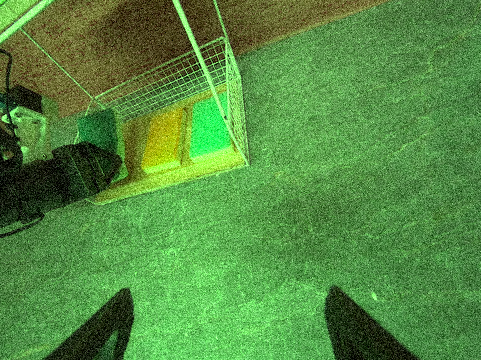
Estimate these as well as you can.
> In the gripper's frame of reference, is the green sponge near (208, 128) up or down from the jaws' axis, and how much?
up: 0.007 m
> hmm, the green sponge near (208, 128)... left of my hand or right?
left
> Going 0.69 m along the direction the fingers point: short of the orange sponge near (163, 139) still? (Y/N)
N
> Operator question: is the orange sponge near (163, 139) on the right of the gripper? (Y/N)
N
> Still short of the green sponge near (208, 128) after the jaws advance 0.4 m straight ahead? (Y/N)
N
